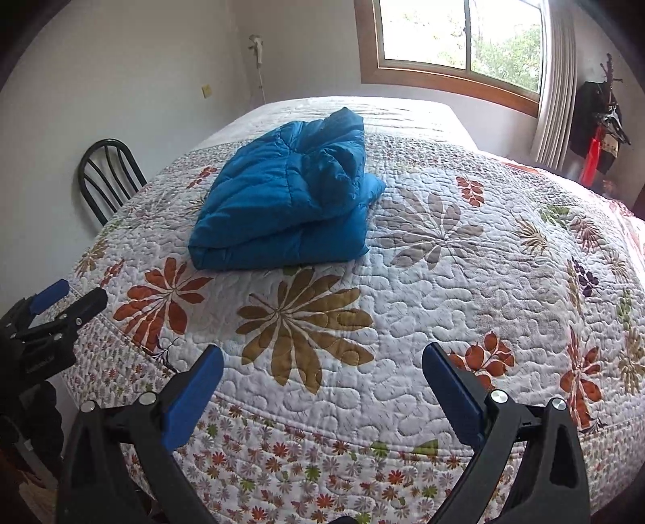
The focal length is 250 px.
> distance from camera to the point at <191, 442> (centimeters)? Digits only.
17
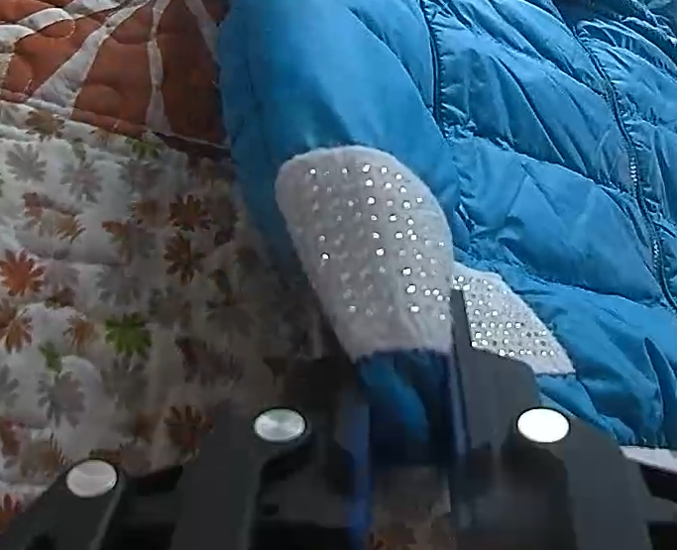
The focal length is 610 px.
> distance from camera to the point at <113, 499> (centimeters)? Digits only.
7
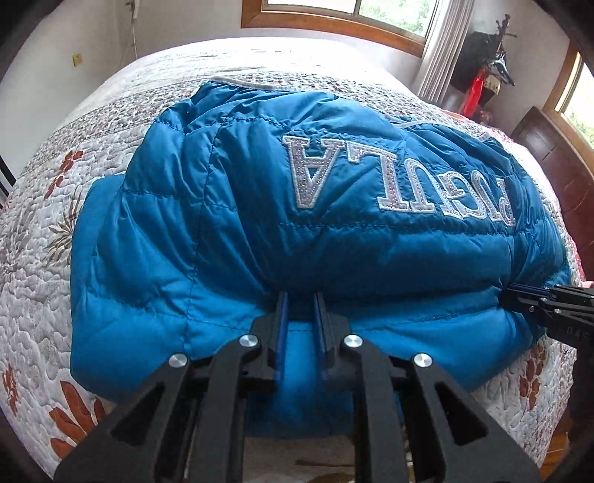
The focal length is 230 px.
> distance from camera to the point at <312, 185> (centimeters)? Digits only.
12
